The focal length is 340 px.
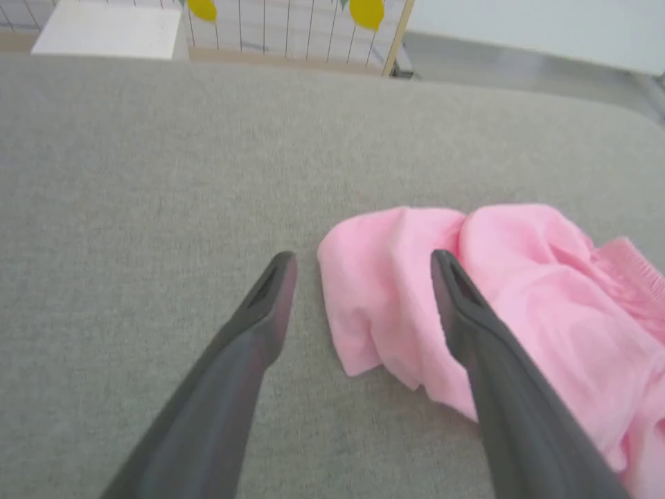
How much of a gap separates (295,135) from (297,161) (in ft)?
0.088

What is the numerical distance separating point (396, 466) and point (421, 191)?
0.176 m

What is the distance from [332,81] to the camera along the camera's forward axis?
0.302m

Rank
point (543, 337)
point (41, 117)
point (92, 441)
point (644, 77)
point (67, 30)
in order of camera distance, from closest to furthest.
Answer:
point (92, 441), point (543, 337), point (41, 117), point (67, 30), point (644, 77)

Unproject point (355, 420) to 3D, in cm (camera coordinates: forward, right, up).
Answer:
(17.5, 1.2, -8.6)

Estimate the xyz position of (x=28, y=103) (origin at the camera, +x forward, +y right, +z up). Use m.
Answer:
(0.230, -0.205, 0.098)

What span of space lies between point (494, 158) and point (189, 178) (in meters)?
0.245

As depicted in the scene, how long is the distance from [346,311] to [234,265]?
69 millimetres

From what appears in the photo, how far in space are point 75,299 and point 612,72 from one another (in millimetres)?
1590

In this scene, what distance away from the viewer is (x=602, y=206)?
296 millimetres

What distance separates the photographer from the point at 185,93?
0.853 feet

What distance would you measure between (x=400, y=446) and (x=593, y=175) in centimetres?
31.3

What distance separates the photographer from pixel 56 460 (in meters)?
0.147

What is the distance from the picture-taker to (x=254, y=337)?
8.2 cm

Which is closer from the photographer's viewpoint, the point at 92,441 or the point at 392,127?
the point at 92,441

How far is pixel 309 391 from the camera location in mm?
177

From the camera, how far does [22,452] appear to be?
0.479 feet

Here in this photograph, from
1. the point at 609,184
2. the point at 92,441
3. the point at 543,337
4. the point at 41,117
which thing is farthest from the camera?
the point at 609,184

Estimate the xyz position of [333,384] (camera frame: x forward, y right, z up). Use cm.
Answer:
(18.1, 0.0, -7.0)

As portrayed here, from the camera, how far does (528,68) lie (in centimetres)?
100.1

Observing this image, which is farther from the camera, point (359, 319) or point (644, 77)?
point (644, 77)

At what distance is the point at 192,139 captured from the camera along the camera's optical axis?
23.7 centimetres

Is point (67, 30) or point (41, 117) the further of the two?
point (67, 30)
